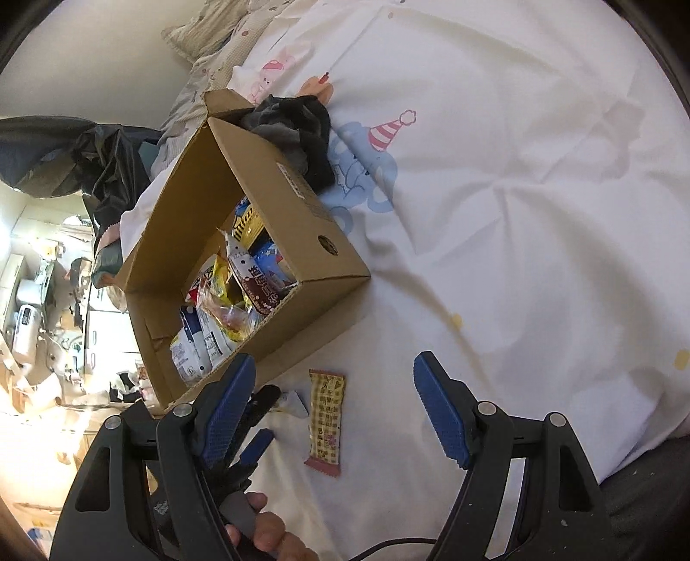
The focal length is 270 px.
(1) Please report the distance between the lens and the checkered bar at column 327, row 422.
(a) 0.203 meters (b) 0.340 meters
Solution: a
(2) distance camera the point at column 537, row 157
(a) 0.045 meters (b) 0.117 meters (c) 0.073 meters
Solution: b
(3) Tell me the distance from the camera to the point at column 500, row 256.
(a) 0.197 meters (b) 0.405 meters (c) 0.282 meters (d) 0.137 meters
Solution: d
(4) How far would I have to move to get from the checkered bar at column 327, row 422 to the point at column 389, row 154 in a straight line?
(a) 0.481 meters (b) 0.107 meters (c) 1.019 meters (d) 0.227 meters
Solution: d
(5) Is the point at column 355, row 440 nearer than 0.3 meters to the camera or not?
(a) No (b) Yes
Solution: b
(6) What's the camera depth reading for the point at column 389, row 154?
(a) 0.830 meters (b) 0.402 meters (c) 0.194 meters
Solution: c
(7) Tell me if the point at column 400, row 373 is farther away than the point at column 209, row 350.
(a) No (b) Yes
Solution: a
